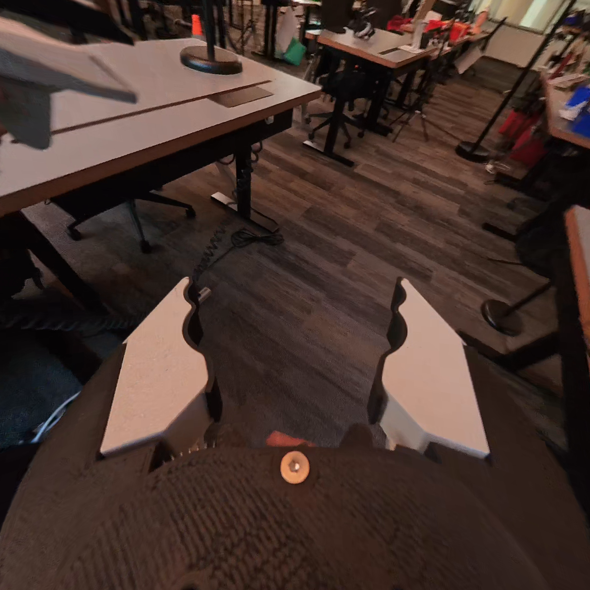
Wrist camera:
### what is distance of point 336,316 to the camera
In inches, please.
roughly 54.1 inches

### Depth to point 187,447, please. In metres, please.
roughly 0.067 metres

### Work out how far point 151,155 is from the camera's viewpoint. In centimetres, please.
roughly 61.1 centimetres

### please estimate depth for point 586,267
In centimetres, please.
roughly 65.7 centimetres

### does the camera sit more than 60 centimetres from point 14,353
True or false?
true

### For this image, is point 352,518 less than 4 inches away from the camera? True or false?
true

